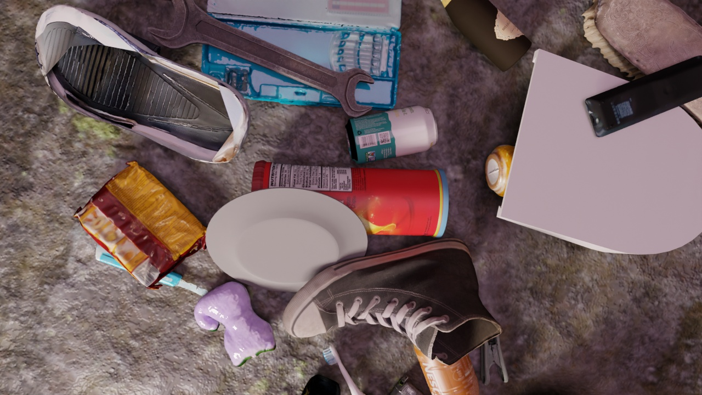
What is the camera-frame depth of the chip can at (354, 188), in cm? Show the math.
Opposite edges: (250, 189), (449, 199)
Physical size parallel to the image plane ≈ 22.9 cm
Apparent size = sqrt((449 - 250)^2 + (199 - 189)^2) = 199 px
Focal length ≈ 500 px
Distance from the camera = focal length * physical size / apparent size = 500 * 22.9 / 199 = 57.5 cm
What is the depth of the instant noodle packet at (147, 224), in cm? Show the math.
Opposite edges: (103, 185), (180, 262)
Physical size parallel to the image plane ≈ 12.7 cm
Apparent size = sqrt((180 - 103)^2 + (262 - 185)^2) = 109 px
Distance from the camera = focal length * physical size / apparent size = 500 * 12.7 / 109 = 58.3 cm
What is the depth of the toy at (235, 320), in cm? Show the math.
Opposite edges: (211, 290), (255, 356)
Physical size parallel to the image plane ≈ 9.6 cm
Apparent size = sqrt((255 - 211)^2 + (356 - 290)^2) = 79 px
Distance from the camera = focal length * physical size / apparent size = 500 * 9.6 / 79 = 60.8 cm
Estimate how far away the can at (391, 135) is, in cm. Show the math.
Opposite edges: (347, 142), (436, 123)
Physical size parallel to the image plane ≈ 10.6 cm
Apparent size = sqrt((436 - 347)^2 + (142 - 123)^2) = 91 px
Distance from the camera = focal length * physical size / apparent size = 500 * 10.6 / 91 = 58.2 cm
